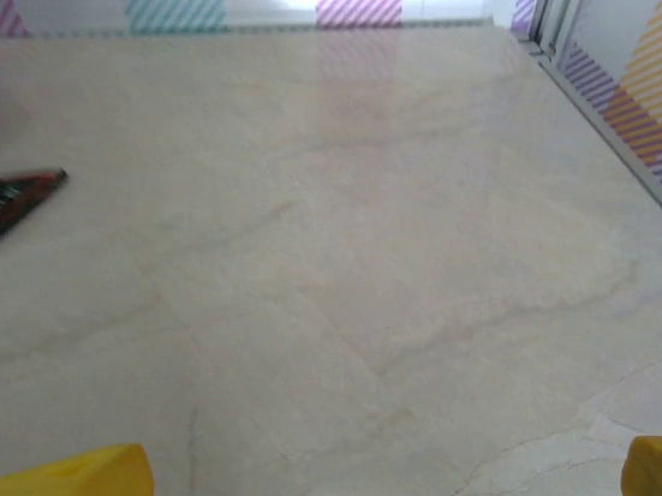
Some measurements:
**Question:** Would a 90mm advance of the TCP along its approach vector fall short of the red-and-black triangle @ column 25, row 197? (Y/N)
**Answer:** Y.

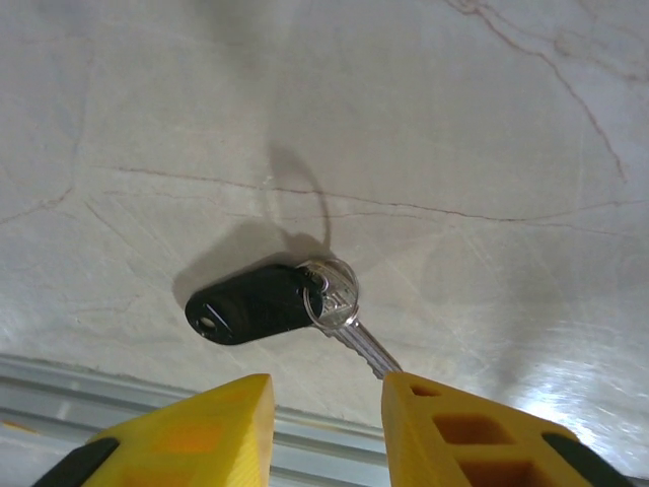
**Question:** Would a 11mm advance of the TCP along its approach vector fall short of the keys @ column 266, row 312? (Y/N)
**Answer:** Y.

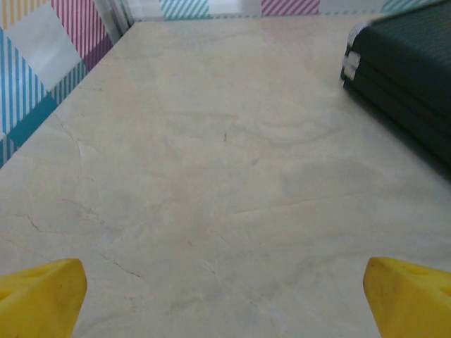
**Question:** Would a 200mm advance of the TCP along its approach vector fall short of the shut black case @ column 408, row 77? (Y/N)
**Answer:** N.

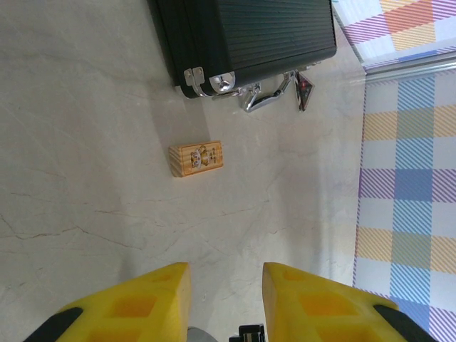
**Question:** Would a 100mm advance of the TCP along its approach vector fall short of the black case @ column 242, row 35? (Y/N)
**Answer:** Y.

